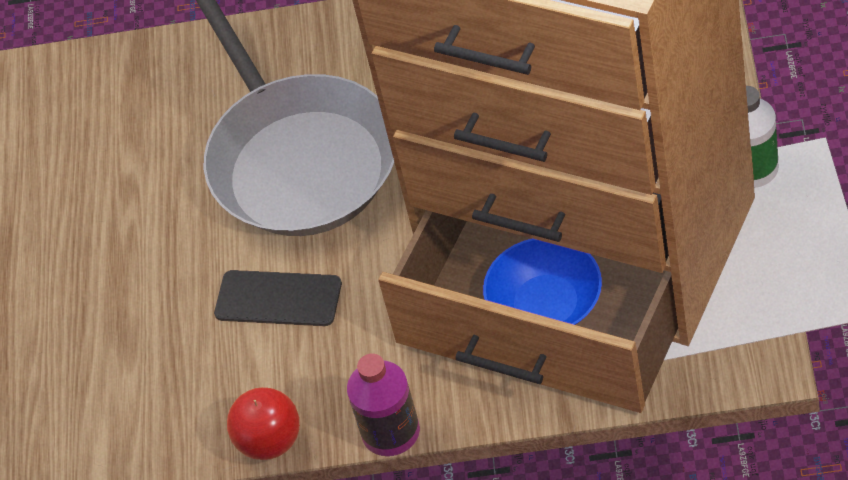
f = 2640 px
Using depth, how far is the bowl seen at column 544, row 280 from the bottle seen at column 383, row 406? 0.28 m
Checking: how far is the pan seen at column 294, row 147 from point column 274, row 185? 0.06 m
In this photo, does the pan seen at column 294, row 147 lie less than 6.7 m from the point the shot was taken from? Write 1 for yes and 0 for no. 1
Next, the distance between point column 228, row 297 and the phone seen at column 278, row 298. 0.06 m
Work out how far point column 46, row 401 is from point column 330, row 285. 0.36 m
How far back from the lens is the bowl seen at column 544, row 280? 3.07 m
